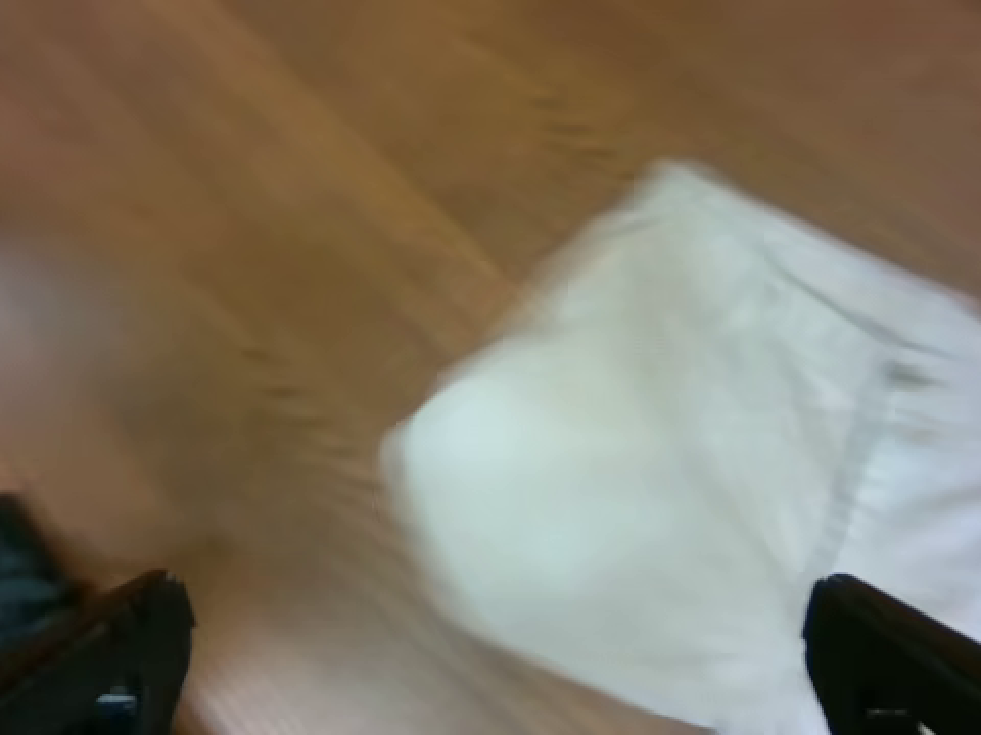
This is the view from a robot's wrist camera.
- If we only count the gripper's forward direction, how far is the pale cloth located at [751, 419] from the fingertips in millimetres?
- 303 millimetres
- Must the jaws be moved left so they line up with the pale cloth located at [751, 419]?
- no
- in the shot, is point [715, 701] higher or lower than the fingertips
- lower
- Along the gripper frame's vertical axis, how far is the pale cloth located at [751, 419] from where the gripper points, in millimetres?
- 138 millimetres down
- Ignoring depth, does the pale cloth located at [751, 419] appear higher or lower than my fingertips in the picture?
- higher
